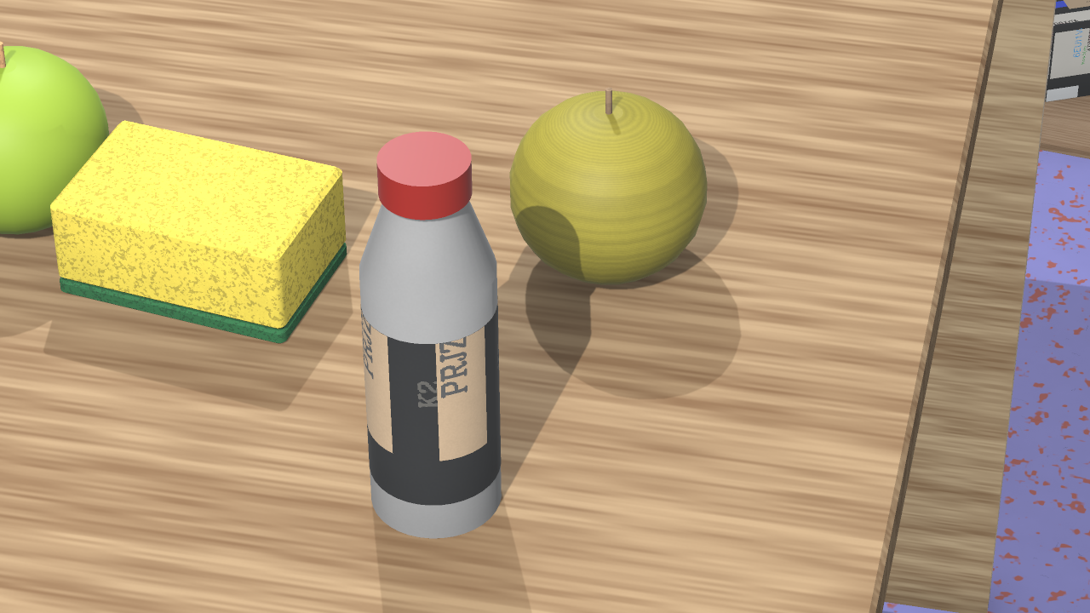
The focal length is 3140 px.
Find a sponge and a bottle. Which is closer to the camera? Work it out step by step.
Sponge: pixel (200, 231), depth ≈ 113.1 cm
Bottle: pixel (430, 343), depth ≈ 100.9 cm
Comparison: 100.9 < 113.1
Answer: bottle
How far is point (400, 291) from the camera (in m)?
1.000
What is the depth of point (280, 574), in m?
1.048
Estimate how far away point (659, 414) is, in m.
1.112
